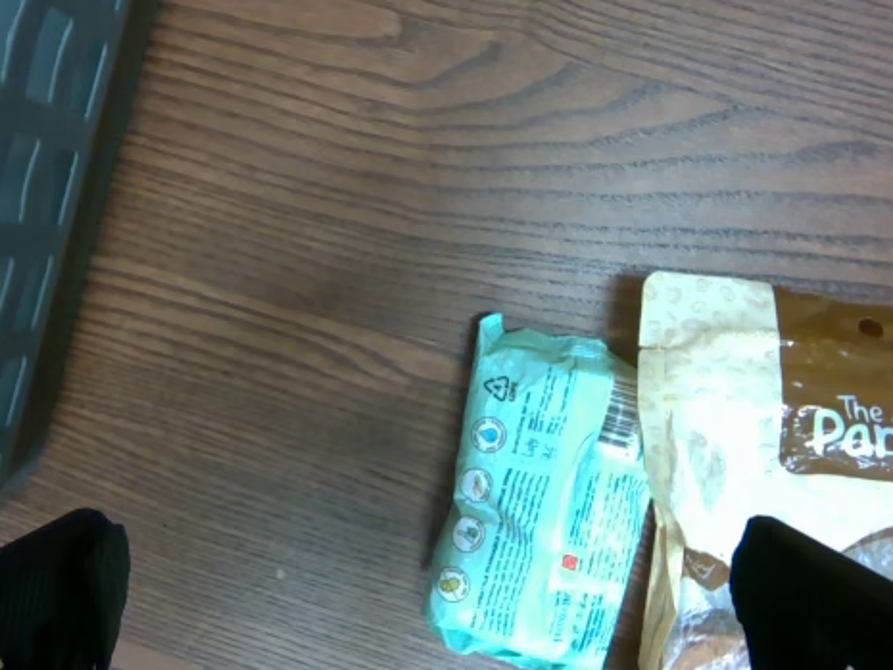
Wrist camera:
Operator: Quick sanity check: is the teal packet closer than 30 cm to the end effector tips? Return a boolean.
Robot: True
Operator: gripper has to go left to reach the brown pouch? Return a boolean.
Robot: False
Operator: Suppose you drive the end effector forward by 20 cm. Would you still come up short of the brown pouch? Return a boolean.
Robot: False
